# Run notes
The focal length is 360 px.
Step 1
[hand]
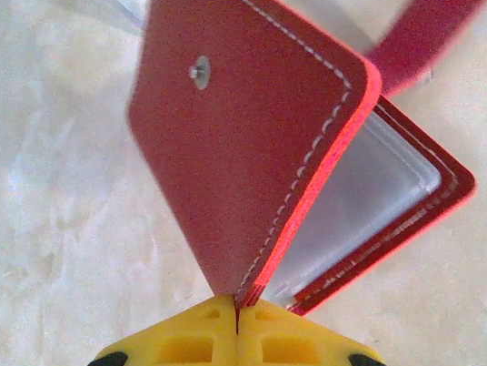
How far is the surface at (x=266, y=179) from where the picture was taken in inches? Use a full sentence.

In camera coordinates, the surface at (x=266, y=179) has a depth of 3.0 in.

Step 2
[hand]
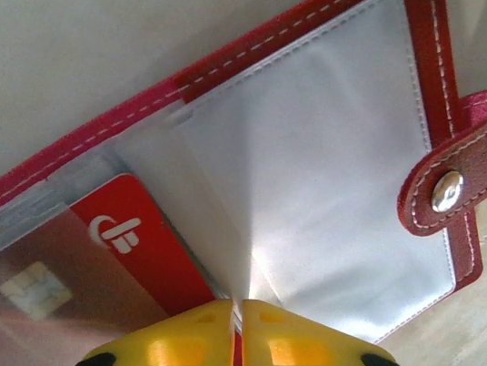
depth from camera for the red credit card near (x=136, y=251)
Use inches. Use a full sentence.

Measured from the camera, the red credit card near (x=136, y=251) is 3.1 in away.

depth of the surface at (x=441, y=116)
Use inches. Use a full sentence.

From the viewpoint of this photo, the surface at (x=441, y=116) is 3.7 in away.

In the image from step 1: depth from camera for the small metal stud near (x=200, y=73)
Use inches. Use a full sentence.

From the lens, the small metal stud near (x=200, y=73) is about 3.8 in away.

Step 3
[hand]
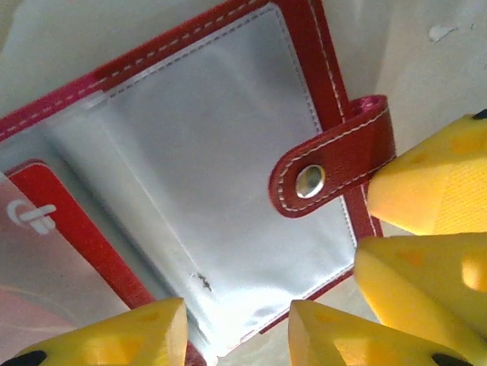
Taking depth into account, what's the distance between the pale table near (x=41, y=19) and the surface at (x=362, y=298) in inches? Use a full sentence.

Between the pale table near (x=41, y=19) and the surface at (x=362, y=298), the distance is 5.9 in.

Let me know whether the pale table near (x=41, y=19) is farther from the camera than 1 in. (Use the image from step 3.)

yep

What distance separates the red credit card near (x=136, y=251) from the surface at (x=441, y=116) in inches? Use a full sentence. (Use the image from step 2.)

The estimated distance from the surface at (x=441, y=116) to the red credit card near (x=136, y=251) is 3.3 in.

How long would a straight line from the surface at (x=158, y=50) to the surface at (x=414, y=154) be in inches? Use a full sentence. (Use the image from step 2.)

The segment joining the surface at (x=158, y=50) and the surface at (x=414, y=154) has a length of 2.8 in.

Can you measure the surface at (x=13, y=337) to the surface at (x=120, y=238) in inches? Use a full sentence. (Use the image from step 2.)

From the surface at (x=13, y=337) to the surface at (x=120, y=238) it is 1.4 in.

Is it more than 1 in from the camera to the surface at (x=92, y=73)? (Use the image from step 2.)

yep

